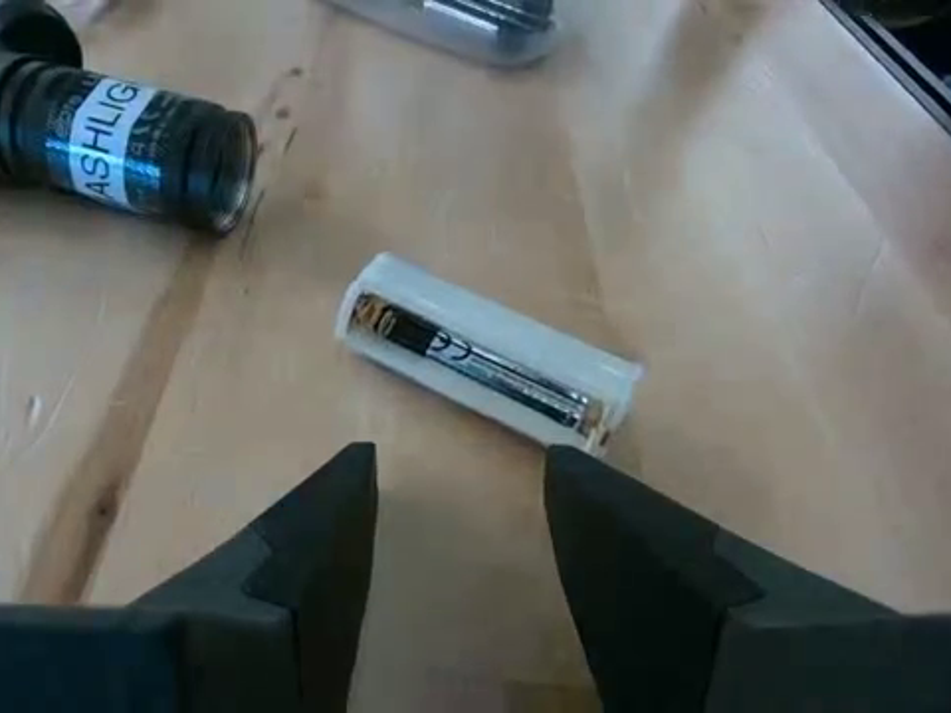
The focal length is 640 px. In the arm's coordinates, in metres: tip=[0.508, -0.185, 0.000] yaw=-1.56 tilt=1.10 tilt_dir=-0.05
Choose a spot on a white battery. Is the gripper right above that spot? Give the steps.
White battery: at (490, 371)
Spot straight below the gripper: (453, 489)
Offset right in the picture ≈ 0.005 m
Offset up in the picture ≈ 0.016 m
Picture right, in the arm's axes = (cos(yaw), sin(yaw)) = (cos(-1.56), sin(-1.56)) = (0.011, -1.000)
Picture up, in the arm's axes = (-sin(yaw), cos(yaw)) = (1.000, 0.011)
Move = offset right × picture right + offset up × picture up = 0.005 × (0.011, -1.000) + 0.016 × (1.000, 0.011) = (0.016, -0.005) m
New position = tip + move = (0.508, -0.185) + (0.016, -0.005) = (0.524, -0.190) m
Distance to move = √(0.016² + (-0.005)²) = 0.017 m
Lined up (within 0.02 m)? 0.017 < 0.02, so yes
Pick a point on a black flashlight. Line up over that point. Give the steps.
Black flashlight: at (20, 115)
Spot straight below the gripper: (453, 489)
Offset right in the picture ≈ -0.092 m
Offset up in the picture ≈ 0.068 m
Picture right, in the arm's axes = (cos(yaw), sin(yaw)) = (cos(-1.56), sin(-1.56)) = (0.011, -1.000)
Picture up, in the arm's axes = (-sin(yaw), cos(yaw)) = (1.000, 0.011)
Move = offset right × picture right + offset up × picture up = -0.092 × (0.011, -1.000) + 0.068 × (1.000, 0.011) = (0.067, 0.093) m
New position = tip + move = (0.508, -0.185) + (0.067, 0.093) = (0.575, -0.092) m
Distance to move = √(0.067² + 0.093²) = 0.115 m
Lined up before moving (within 0.02 m)? 0.115 ≥ 0.02, so no
